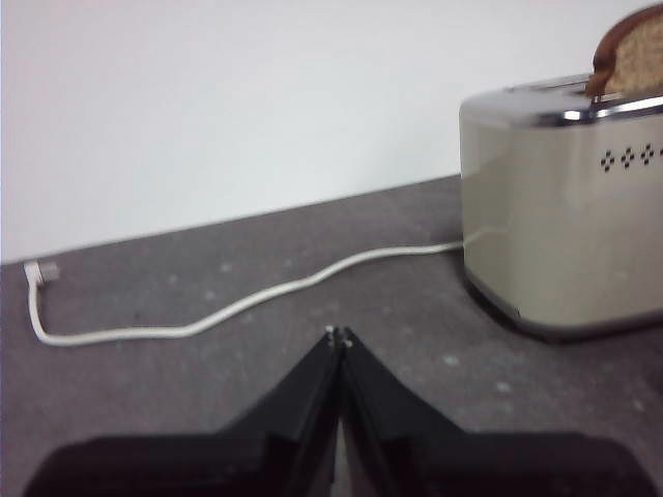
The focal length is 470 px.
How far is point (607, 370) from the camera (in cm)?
33.5
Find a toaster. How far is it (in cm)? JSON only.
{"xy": [563, 165], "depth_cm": 30.2}
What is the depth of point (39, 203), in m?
0.701
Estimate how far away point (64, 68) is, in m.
0.644
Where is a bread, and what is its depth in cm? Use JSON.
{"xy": [629, 52], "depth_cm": 30.5}
